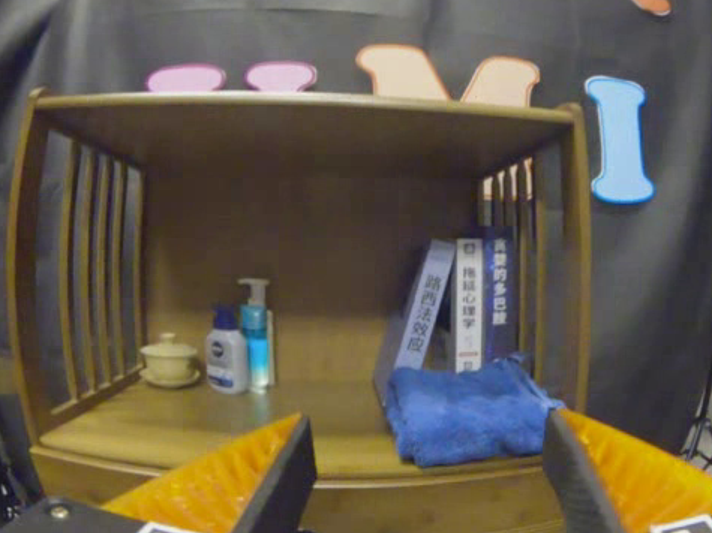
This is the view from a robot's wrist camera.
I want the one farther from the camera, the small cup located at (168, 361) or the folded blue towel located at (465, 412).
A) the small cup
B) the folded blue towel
A) the small cup
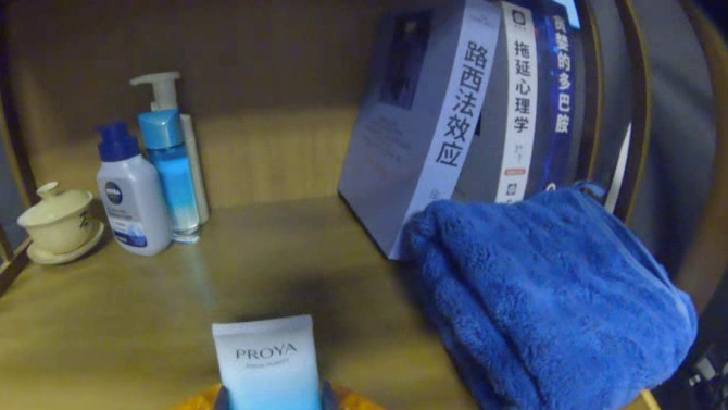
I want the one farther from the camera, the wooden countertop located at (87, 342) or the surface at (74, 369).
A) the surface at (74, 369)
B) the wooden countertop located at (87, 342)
B) the wooden countertop located at (87, 342)
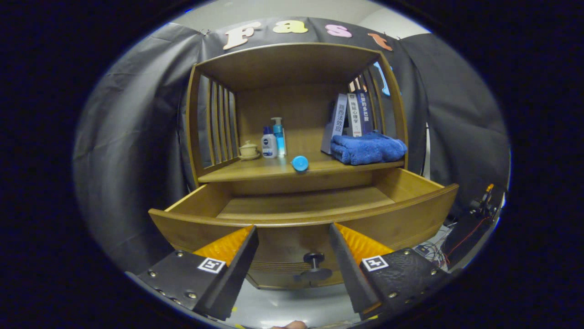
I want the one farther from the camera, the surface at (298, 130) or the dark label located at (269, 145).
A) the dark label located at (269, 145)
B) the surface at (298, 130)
B) the surface at (298, 130)
